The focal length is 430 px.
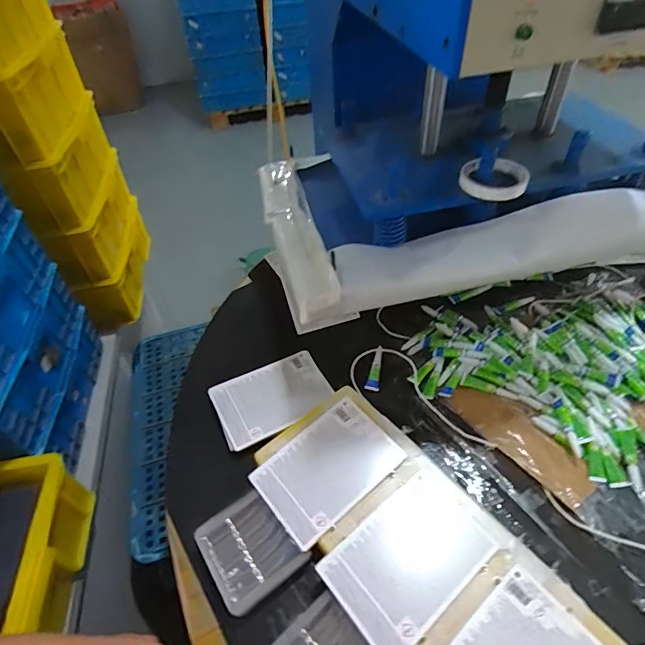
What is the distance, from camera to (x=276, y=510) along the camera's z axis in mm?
517

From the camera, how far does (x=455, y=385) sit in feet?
2.114

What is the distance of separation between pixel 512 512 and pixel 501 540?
0.066 meters

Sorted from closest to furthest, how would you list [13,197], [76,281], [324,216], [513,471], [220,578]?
[220,578] → [513,471] → [324,216] → [13,197] → [76,281]

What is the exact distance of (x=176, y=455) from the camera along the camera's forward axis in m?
0.611

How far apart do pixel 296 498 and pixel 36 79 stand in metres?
0.846

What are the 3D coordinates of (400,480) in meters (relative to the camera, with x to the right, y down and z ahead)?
(0.095, 0.192, 0.522)

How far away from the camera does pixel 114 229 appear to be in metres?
1.015

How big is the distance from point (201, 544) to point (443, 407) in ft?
1.209

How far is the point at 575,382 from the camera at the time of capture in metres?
0.611

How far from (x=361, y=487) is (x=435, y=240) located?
356 millimetres

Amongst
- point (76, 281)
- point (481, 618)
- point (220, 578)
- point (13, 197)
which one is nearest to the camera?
point (481, 618)

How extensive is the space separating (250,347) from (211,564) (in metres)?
0.341

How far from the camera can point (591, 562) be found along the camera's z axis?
488 mm

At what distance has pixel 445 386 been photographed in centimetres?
64.4

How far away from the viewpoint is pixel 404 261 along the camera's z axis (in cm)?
60.4

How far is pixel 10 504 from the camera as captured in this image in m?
0.648

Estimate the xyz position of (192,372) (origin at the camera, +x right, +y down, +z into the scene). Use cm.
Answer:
(-21.7, 8.4, 71.3)

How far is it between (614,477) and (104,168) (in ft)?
3.666

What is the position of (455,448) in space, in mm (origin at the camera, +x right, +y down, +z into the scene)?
(183, 174, 589)

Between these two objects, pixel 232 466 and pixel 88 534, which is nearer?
pixel 232 466

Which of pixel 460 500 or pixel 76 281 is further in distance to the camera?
pixel 76 281

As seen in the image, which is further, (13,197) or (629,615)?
(13,197)
